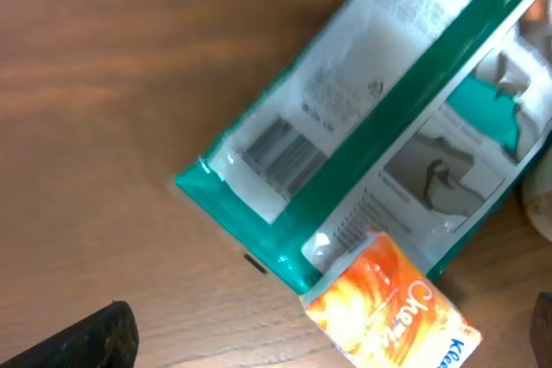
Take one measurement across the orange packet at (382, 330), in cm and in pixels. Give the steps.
Physical span: about 5.0 cm
Opposite edges: (351, 360), (432, 284)
Span in pixels = sqrt((432 - 351)^2 + (360 - 284)^2) = 111 px
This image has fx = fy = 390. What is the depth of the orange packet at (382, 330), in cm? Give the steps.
Distance from the camera = focal length * physical span / span in pixels = 390 * 5.0 / 111 = 17.6 cm
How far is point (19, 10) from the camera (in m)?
0.223
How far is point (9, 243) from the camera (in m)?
0.205
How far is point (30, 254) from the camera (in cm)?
20.5
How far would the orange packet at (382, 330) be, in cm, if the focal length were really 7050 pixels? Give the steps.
Distance from the camera = focal length * physical span / span in pixels = 7050 * 5.0 / 111 = 317.6 cm
